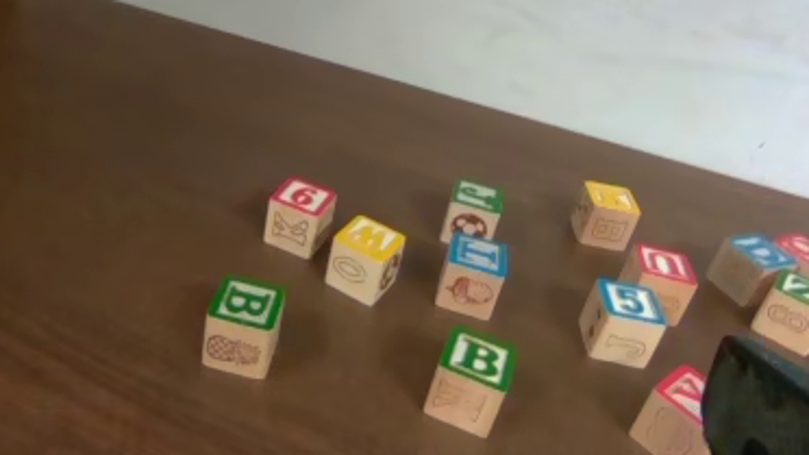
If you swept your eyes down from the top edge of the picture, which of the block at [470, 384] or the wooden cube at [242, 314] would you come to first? The wooden cube
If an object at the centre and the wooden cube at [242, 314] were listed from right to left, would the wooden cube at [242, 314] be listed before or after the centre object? After
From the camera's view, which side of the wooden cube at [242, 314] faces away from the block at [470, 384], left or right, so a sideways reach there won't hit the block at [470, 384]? Left
